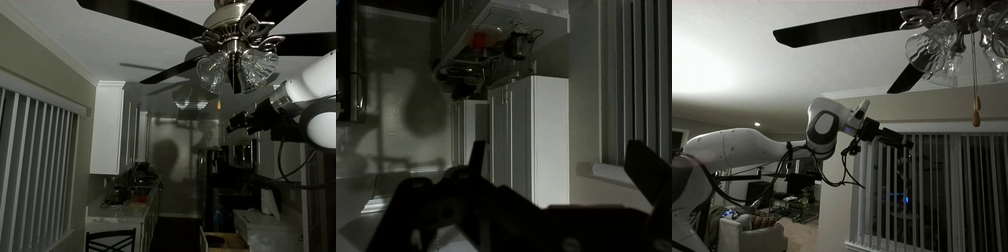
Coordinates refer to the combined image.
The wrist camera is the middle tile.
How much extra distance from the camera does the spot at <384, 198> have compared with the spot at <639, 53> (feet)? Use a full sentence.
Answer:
The depth of the spot at <384, 198> minus the depth of the spot at <639, 53> comes out to 3.2 ft.
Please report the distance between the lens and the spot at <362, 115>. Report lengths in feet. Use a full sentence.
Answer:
The scene depth at the spot at <362, 115> is 11.2 ft.
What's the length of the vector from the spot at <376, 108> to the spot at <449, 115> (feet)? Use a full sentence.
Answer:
Between the spot at <376, 108> and the spot at <449, 115>, the distance is 3.7 ft.
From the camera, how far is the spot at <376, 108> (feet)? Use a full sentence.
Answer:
Looking through the camera, the spot at <376, 108> is about 13.1 ft away.
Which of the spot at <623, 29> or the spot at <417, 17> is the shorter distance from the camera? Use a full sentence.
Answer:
Comparing the spot at <623, 29> with the spot at <417, 17>, the nearer to the camera is the spot at <623, 29>.
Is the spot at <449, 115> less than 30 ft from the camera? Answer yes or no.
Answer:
Yes
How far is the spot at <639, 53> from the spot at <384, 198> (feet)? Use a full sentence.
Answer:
From the spot at <639, 53> to the spot at <384, 198> it is 8.2 ft.
